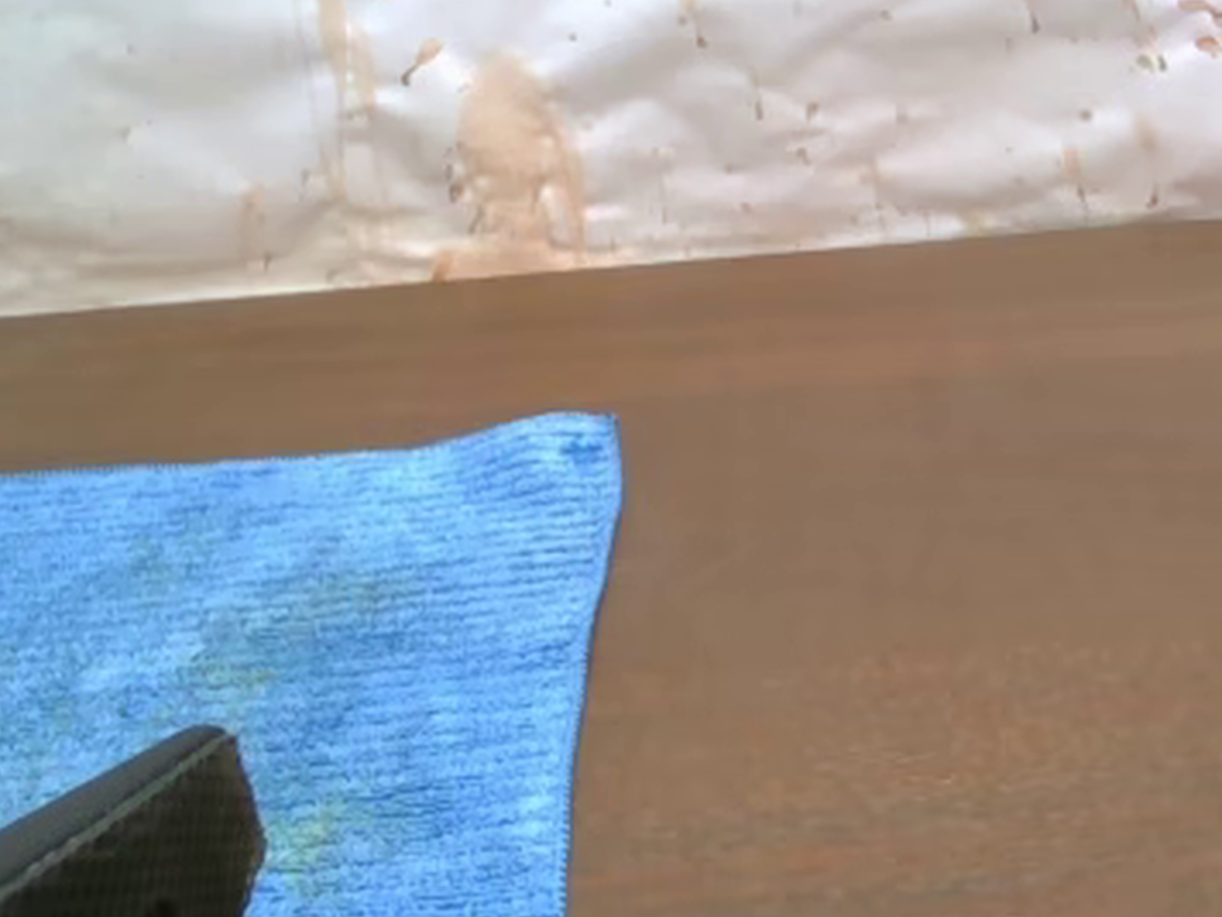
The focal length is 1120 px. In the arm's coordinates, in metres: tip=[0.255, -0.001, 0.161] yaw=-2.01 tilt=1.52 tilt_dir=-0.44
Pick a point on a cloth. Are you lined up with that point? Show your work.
Cloth: at (331, 602)
Going straight down, the gripper lands: below the image
Error right in the image ≈ -0.171 m
Error up in the image ≈ 0.217 m
Image right, in the arm's axes = (cos(yaw), sin(yaw)) = (cos(-2.01), sin(-2.01)) = (-0.425, -0.905)
Image up, in the arm's axes = (-sin(yaw), cos(yaw)) = (0.905, -0.425)
Move = error right × image right + error up × image up = -0.171 × (-0.425, -0.905) + 0.217 × (0.905, -0.425) = (0.269, 0.063) m
Goal = tip + move = (0.255, -0.001) + (0.269, 0.063) = (0.524, 0.062) m
Length of the move = √(0.269² + 0.063²) = 0.276 m
Lined up (within 0.02 m)? 0.276 ≥ 0.02, so no
